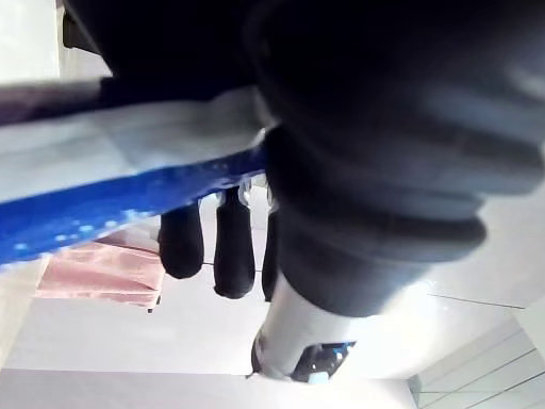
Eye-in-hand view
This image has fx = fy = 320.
- I want to know how far the blue tube at 83,211 is from the camera. Measure in cm.
- 8.1 centimetres
- Which is the closer of the two, the surface at 527,83 or the surface at 395,230?
- the surface at 527,83
- Say which is more distant from the camera: the surface at 480,234 or the surface at 62,228.
- the surface at 480,234
